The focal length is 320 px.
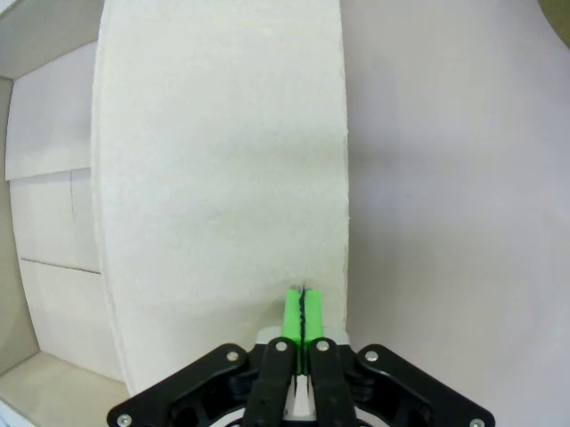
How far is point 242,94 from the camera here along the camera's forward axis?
0.125 metres

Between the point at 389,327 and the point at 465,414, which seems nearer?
the point at 465,414

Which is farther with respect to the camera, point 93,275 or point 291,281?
point 93,275

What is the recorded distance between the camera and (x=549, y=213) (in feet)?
0.614

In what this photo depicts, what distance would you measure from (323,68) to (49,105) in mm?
287

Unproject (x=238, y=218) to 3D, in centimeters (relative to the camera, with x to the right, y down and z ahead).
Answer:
(-2.0, -0.1, 13.3)

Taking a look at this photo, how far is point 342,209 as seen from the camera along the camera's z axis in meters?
0.132

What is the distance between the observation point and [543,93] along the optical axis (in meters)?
0.174

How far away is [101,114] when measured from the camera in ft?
0.415

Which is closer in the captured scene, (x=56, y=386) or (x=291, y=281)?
(x=291, y=281)

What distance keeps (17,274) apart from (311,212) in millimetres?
369

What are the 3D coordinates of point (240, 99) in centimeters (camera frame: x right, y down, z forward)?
(-1.9, -5.1, 12.5)

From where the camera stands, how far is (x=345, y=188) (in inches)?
5.16

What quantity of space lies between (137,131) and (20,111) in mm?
278

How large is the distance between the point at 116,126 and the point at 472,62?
0.234 metres

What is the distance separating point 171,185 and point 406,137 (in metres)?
0.155

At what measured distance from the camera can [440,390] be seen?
7.9cm

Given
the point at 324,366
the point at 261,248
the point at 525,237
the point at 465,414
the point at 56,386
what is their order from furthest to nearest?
the point at 56,386 → the point at 525,237 → the point at 261,248 → the point at 324,366 → the point at 465,414

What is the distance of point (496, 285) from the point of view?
0.665 feet

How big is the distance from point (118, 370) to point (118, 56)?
0.294 meters

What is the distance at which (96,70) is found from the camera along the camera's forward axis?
0.406 ft

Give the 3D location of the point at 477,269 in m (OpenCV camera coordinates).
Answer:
(0.143, 0.037, 0.204)

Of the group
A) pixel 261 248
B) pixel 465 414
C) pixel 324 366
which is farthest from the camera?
pixel 261 248
